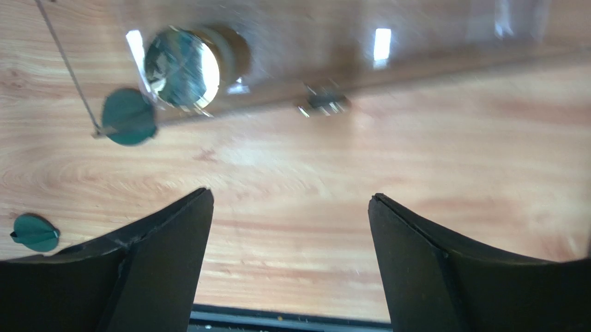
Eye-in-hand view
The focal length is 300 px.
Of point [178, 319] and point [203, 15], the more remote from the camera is point [203, 15].
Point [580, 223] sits 0.27 m from the camera.
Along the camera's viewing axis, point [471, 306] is 0.06 m out.
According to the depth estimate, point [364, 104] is 0.25 m from the camera.
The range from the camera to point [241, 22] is 0.24 m.
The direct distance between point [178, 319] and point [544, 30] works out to 0.30 m.
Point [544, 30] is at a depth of 0.22 m.
